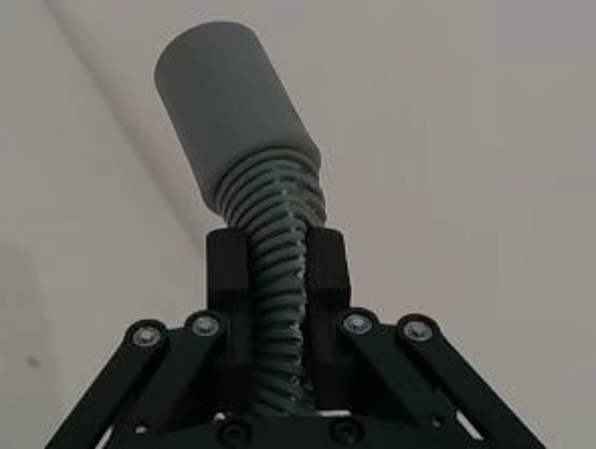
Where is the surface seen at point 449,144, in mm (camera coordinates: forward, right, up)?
(445, 83, 45)

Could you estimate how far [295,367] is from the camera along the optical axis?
0.520 feet

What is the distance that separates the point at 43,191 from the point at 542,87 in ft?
0.91

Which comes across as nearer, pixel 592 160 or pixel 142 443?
pixel 142 443

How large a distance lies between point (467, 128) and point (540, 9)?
0.09m

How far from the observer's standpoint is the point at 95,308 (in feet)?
1.20

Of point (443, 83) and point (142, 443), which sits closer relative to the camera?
point (142, 443)

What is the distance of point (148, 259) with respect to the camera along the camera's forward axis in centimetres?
41.6

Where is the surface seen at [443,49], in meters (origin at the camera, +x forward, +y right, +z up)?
(0.456, 0.083, 0.101)

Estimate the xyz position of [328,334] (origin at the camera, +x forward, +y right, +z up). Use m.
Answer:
(0.157, 0.006, -0.021)

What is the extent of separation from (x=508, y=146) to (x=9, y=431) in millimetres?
291

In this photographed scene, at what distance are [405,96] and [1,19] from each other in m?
0.24

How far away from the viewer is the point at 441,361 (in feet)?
0.49

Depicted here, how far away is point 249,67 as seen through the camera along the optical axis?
6.92 inches

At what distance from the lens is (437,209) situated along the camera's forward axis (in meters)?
0.44

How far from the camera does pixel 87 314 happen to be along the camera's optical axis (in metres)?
0.36

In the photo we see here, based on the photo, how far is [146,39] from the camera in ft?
1.73

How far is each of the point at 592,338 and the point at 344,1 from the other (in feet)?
0.77

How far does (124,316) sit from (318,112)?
0.584 ft

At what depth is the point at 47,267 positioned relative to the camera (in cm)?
35.5
